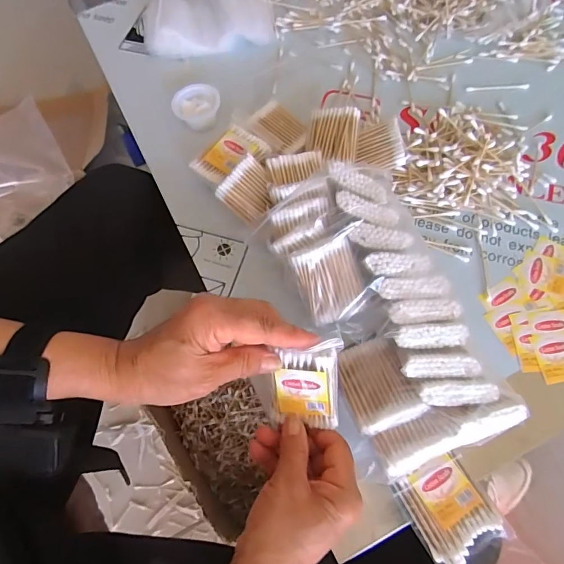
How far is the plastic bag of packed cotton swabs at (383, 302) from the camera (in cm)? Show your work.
Endpoints: (305, 180), (467, 446)
Actual size ≈ 26.8 cm
Apparent size = √((467 - 305)² + (446 - 180)²) = 311 px
Focal length ≈ 420 px
Distance from the camera = focal length × actual size / apparent size = 420 × 26.8 / 311 = 36.2 cm
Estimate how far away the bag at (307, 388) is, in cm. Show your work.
Endpoints: (327, 339), (326, 429)
Actual size ≈ 6.8 cm
Apparent size = √((327 - 326)² + (429 - 339)²) = 90 px
Distance from the camera = focal length × actual size / apparent size = 420 × 6.8 / 90 = 31.7 cm
